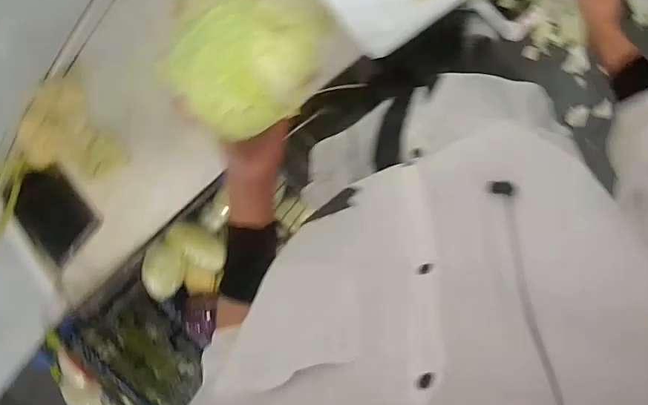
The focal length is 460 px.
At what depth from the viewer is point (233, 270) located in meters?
0.51

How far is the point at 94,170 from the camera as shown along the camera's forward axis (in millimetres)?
991

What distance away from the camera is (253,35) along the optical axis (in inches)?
13.63

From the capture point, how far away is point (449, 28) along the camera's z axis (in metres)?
1.93

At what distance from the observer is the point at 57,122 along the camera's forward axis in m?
0.94

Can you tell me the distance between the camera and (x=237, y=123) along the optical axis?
37.6 cm

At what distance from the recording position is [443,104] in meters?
0.52

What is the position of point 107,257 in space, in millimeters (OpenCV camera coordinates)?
(-577, 165, 1120)

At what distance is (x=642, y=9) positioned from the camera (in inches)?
42.63

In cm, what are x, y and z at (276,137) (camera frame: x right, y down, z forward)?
(-4.9, -6.6, 46.1)

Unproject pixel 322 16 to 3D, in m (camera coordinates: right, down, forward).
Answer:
(-0.006, -0.283, 0.658)

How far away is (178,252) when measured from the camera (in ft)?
4.04
